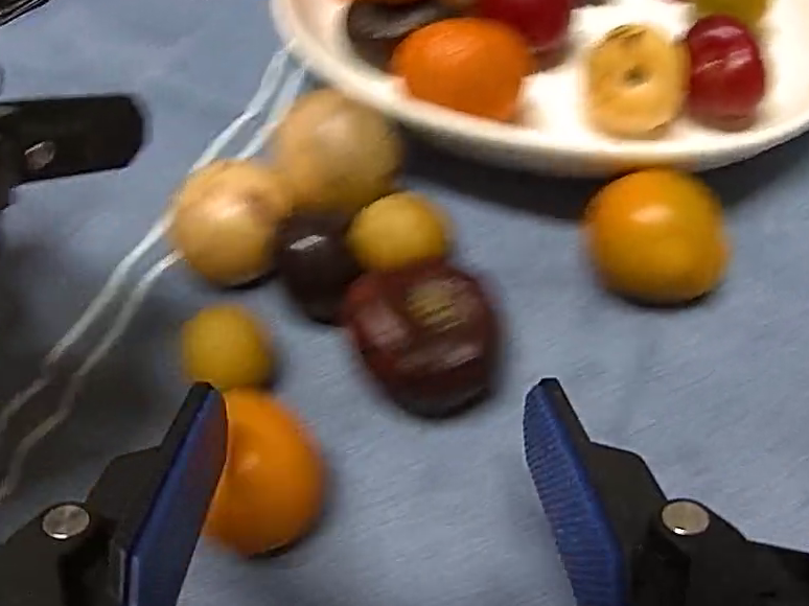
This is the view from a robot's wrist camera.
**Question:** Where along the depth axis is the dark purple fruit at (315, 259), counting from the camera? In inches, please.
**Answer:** Roughly 7 in.

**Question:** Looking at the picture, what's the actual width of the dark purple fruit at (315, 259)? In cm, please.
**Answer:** Around 2 cm, I'd say.

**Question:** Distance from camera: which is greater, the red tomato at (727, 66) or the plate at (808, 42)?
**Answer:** My answer is the plate.

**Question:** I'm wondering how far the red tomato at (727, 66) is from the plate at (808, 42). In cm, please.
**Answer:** approx 8 cm

